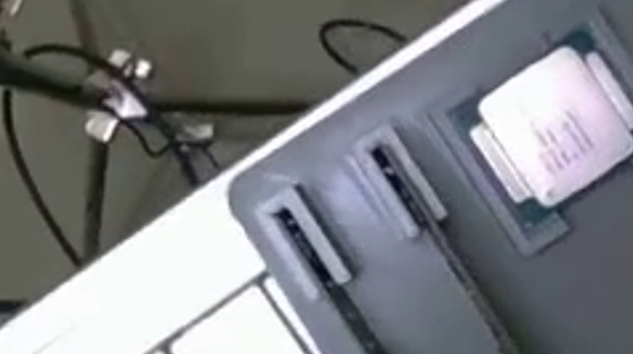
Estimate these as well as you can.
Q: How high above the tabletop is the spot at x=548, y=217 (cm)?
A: 1.9cm
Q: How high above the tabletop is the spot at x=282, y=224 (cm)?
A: 3.5cm
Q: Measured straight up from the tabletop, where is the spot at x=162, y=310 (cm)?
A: 0.0cm
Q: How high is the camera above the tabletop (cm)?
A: 36.0cm
